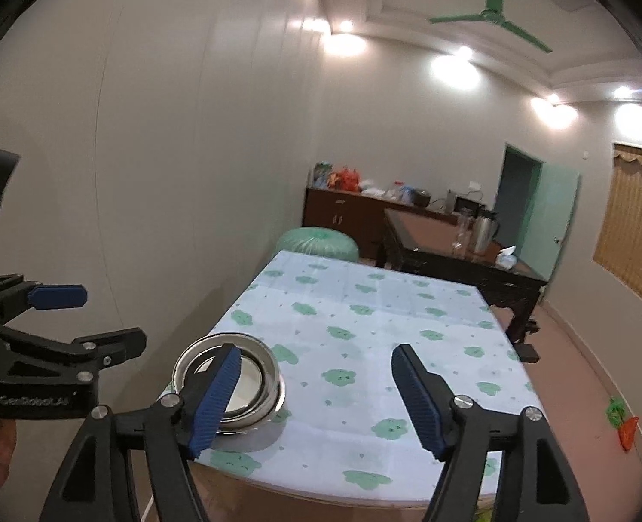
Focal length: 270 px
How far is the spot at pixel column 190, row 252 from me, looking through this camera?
approximately 84.0cm
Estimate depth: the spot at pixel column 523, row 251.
approximately 323.4cm
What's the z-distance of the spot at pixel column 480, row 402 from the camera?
approximately 42.1cm
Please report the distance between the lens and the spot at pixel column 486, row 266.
approximately 116.8cm
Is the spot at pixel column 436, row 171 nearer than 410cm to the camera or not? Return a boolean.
true
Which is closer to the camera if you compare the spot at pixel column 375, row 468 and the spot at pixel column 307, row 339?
the spot at pixel column 375, row 468
